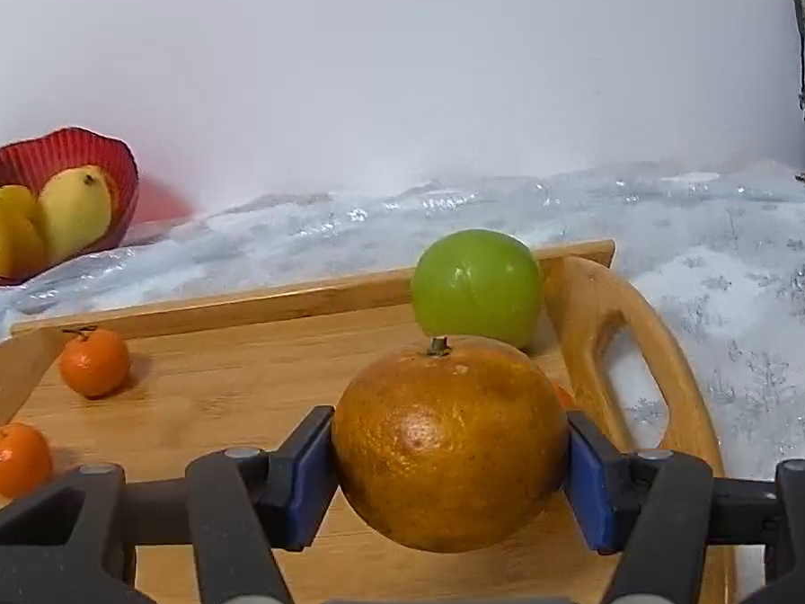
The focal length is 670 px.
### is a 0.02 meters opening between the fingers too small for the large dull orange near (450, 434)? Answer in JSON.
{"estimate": true}

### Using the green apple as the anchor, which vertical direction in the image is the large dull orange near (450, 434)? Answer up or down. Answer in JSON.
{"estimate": "down"}

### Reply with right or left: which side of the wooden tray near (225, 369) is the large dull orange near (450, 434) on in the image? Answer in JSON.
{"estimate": "right"}

